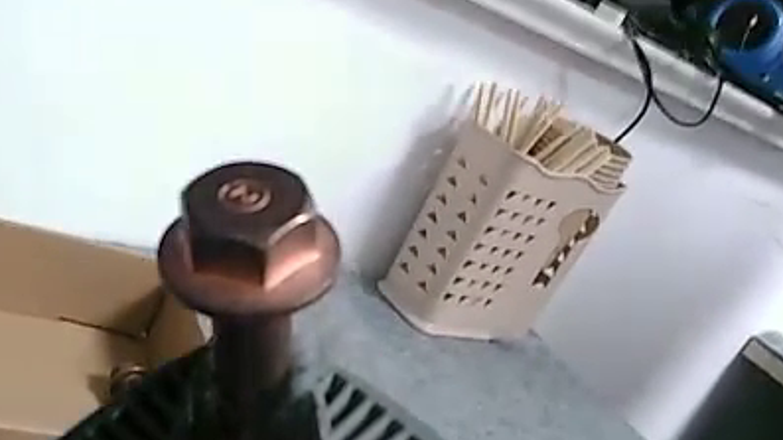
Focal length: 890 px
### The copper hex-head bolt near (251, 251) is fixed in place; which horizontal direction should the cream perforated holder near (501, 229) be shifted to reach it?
left

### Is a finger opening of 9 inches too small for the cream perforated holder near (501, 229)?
no

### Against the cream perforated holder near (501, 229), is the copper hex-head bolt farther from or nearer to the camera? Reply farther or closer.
closer

